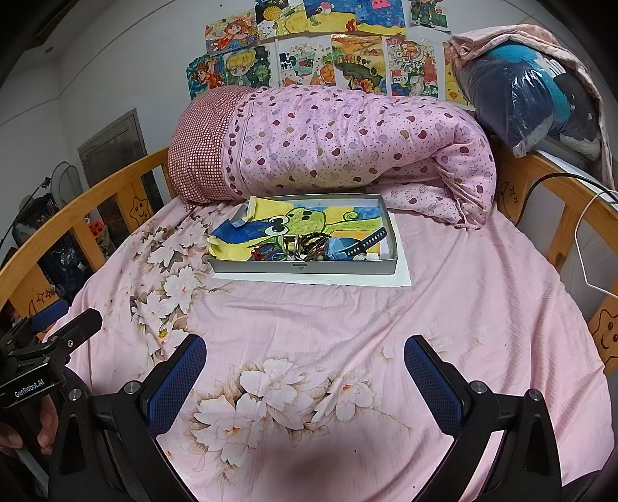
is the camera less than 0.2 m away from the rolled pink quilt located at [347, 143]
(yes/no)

no

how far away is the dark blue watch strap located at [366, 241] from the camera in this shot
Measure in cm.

37.0 cm

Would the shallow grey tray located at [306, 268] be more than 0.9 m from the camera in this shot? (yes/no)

no

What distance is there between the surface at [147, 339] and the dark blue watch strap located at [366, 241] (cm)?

38.9 cm

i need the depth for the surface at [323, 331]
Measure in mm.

318 mm

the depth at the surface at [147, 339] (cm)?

30.6 cm

